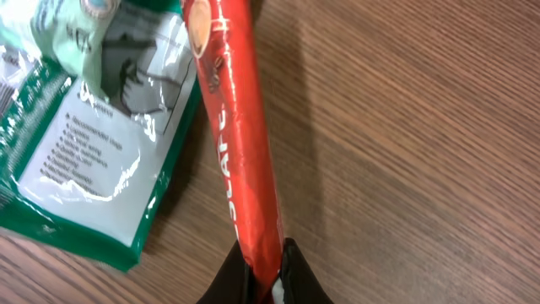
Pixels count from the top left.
| the red packet seen at x=239, y=144 distance from lens (centimeters) | 7 |
| pixel x=67, y=255 observed depth (centimeters) | 15 |
| pixel x=423, y=108 distance to camera (centimeters) | 14 |
| pixel x=67, y=255–pixel x=51, y=114 distance (centimeters) | 8 |
